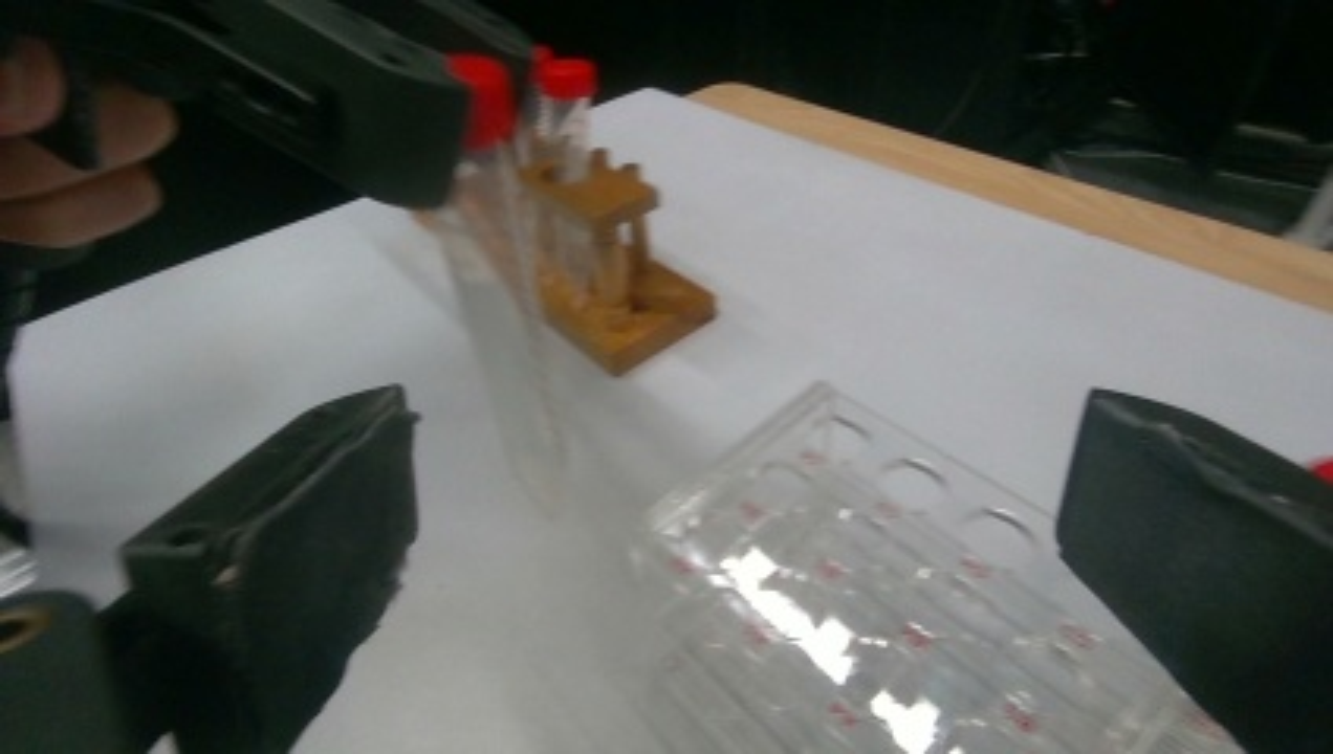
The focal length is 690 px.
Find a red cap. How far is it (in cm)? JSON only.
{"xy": [482, 73], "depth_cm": 11.1}
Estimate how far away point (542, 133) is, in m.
0.30
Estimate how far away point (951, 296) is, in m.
0.35
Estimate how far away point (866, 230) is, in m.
0.41
